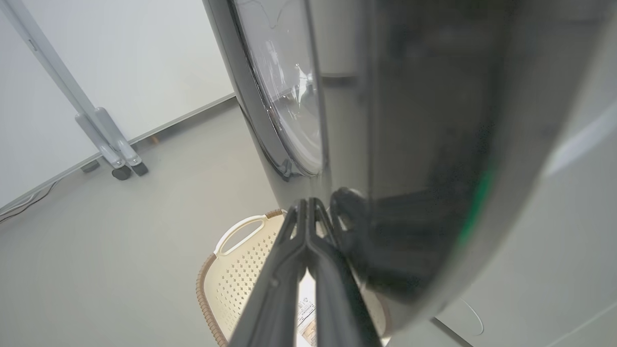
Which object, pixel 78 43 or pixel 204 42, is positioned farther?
pixel 204 42

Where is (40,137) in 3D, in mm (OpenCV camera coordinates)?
(-888, -120, 792)

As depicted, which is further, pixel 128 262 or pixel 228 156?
pixel 228 156

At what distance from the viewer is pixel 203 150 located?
1.011 m

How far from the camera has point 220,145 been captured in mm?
1021

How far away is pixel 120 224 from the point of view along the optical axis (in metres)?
0.742

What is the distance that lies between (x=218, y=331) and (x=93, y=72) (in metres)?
0.896

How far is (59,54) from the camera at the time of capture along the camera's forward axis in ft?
2.303

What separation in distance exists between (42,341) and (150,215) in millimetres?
357

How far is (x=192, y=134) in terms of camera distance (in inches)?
44.70

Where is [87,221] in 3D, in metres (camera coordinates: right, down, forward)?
(-0.698, 0.153, 0.774)

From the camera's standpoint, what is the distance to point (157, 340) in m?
0.475

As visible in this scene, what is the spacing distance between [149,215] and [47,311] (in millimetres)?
307

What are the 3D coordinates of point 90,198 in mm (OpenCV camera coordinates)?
(-766, 88, 863)

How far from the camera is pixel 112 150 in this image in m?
0.917

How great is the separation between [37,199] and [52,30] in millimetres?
630

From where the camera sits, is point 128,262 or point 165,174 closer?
point 128,262

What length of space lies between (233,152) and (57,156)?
608 millimetres

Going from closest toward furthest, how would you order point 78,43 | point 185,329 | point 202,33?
1. point 185,329
2. point 78,43
3. point 202,33

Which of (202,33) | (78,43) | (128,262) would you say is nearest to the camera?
(128,262)

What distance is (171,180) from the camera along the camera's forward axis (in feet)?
2.885

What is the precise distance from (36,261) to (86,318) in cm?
32.6

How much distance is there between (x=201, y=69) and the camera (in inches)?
39.70
